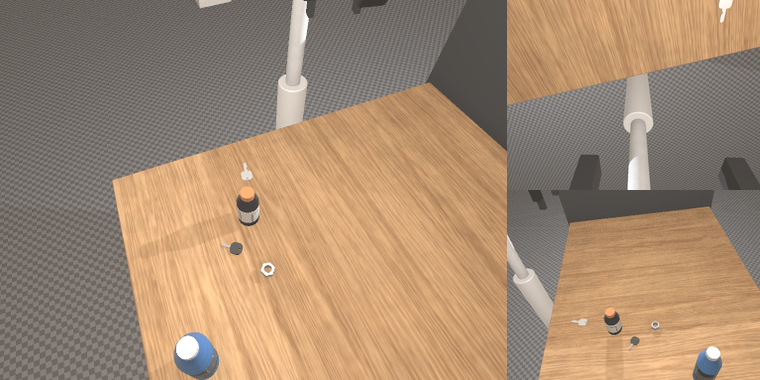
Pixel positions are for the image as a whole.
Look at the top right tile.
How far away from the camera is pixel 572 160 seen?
2080 millimetres

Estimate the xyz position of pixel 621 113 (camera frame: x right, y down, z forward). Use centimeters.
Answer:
(-11.9, 17.9, 171.6)

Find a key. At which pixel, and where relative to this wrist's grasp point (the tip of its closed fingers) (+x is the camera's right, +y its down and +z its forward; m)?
[723, 7], offset (0.176, -0.227, 0.274)

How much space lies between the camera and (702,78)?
4.952 feet

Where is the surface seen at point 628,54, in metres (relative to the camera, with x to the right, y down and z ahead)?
(-0.012, -0.100, 0.442)

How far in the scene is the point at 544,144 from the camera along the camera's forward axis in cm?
195.1

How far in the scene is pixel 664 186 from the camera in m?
2.310

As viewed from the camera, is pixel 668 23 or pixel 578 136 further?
pixel 578 136

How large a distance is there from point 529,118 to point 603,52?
165.4 centimetres

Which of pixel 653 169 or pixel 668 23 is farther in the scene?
pixel 653 169

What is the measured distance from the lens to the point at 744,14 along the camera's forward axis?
0.392m

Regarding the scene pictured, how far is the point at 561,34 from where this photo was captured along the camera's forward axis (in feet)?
1.376

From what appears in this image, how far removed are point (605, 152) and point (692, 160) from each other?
98.3 cm

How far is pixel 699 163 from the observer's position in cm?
207.8

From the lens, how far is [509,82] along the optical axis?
1.603ft

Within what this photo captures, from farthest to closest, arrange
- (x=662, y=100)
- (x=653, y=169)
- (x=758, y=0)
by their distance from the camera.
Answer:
(x=653, y=169)
(x=662, y=100)
(x=758, y=0)

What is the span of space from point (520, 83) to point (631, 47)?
1.048ft

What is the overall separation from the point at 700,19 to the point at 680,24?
43mm
